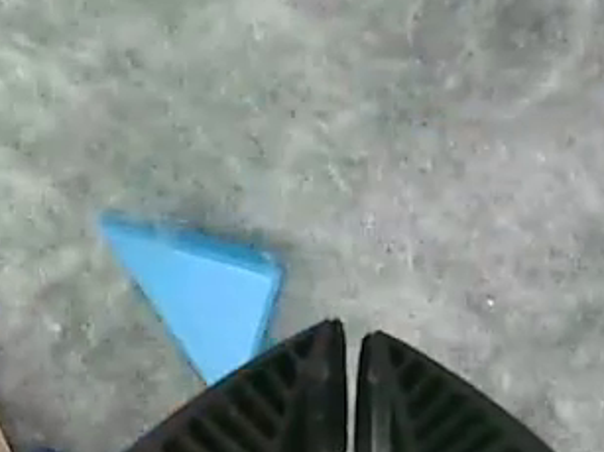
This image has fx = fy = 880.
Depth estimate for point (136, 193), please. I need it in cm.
Its depth is about 17.1 cm.
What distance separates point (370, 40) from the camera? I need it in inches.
That's 6.1 in.
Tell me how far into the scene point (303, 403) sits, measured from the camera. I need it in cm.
About 11.3 cm.
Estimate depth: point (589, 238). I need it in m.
It's 0.156 m away.
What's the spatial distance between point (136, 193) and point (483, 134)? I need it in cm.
It's about 6.6 cm.
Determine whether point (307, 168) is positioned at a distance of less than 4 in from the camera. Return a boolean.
False
